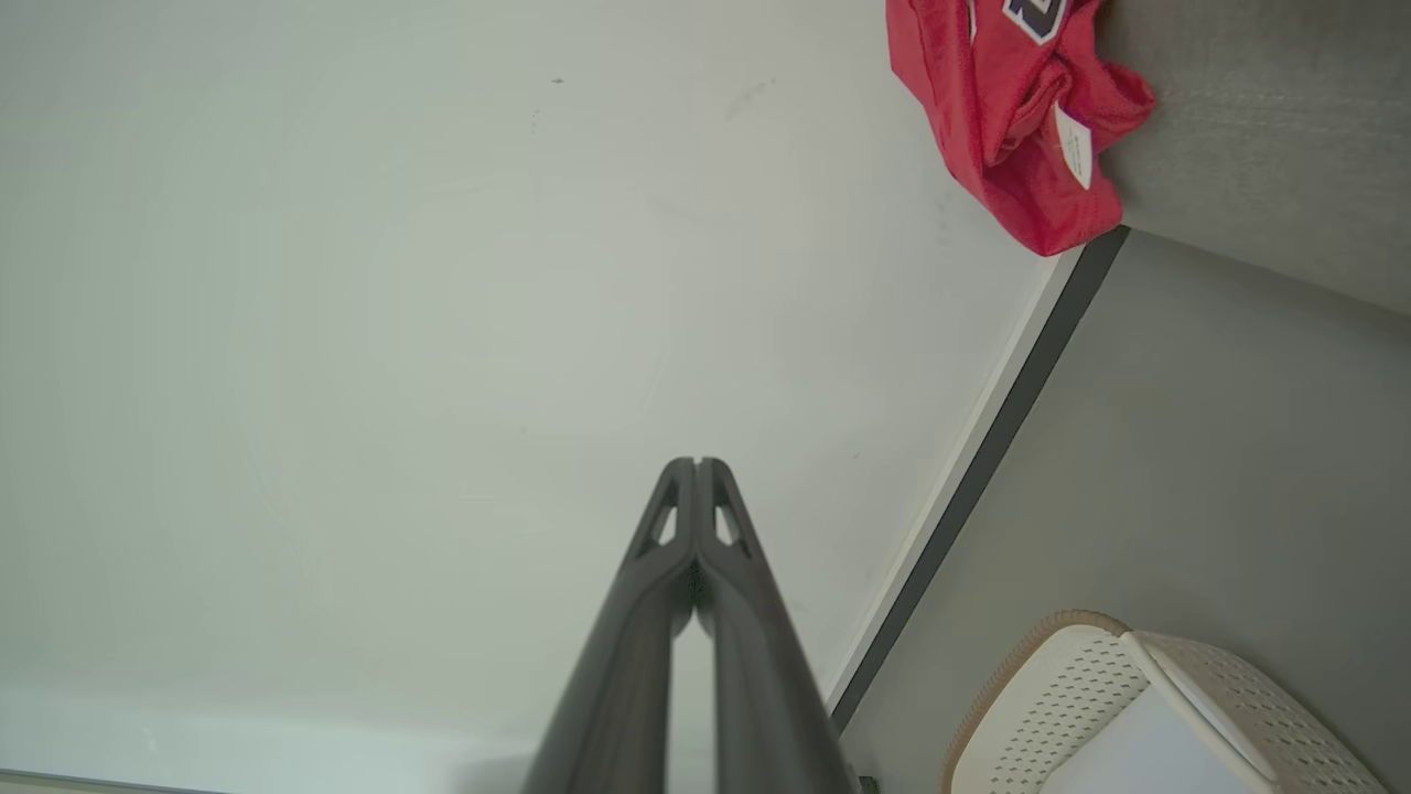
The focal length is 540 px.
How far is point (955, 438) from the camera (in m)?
0.675
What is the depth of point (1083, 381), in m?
0.611
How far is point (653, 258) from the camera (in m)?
0.547
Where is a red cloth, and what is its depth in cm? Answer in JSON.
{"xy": [992, 81], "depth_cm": 23.6}
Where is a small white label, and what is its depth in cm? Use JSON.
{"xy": [1075, 136], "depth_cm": 21.4}
